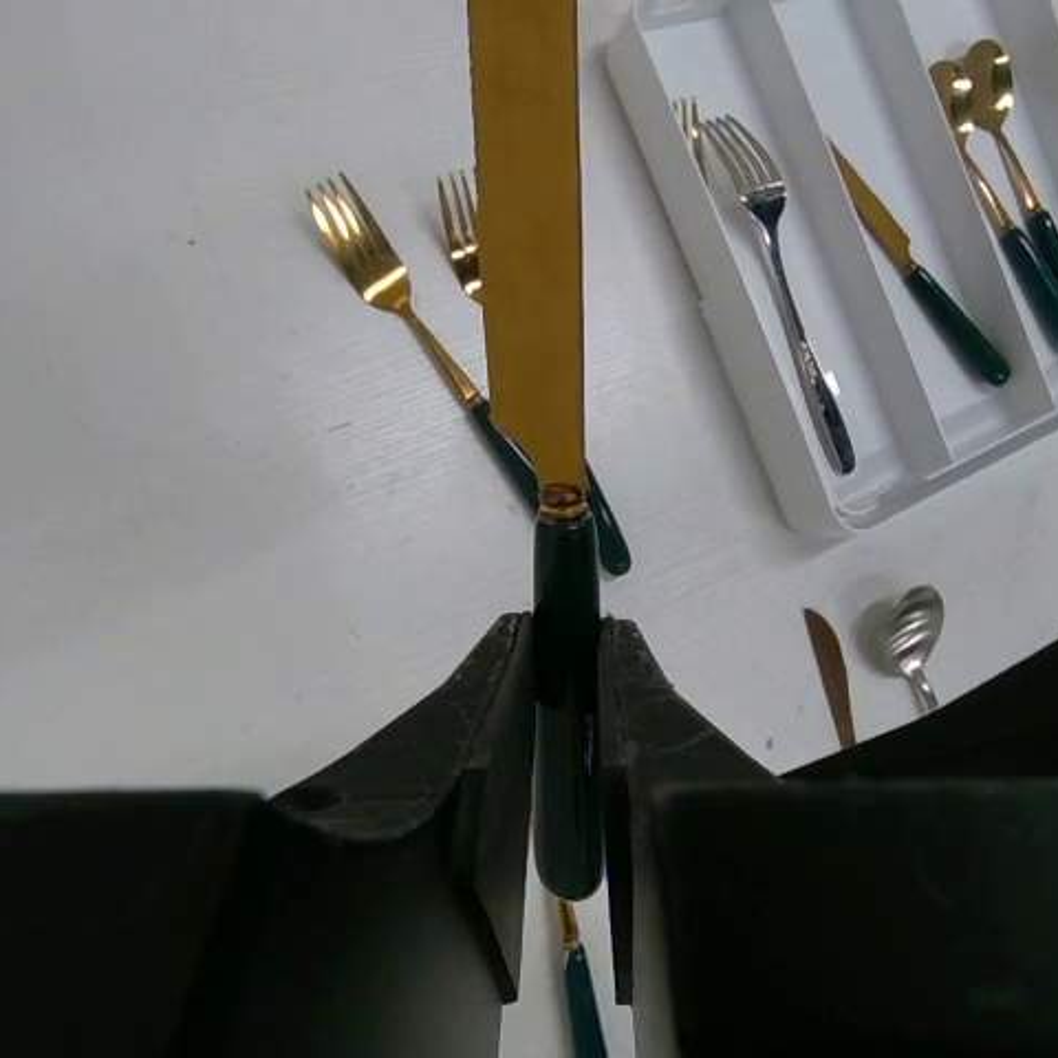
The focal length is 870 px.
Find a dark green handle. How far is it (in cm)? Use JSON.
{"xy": [957, 329], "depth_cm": 46.7}
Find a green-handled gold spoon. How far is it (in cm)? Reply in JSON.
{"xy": [986, 60], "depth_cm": 47.9}
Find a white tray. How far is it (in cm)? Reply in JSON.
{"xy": [801, 67], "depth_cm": 45.6}
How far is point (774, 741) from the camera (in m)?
0.430
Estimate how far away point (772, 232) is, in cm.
43.3
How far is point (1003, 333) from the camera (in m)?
0.472
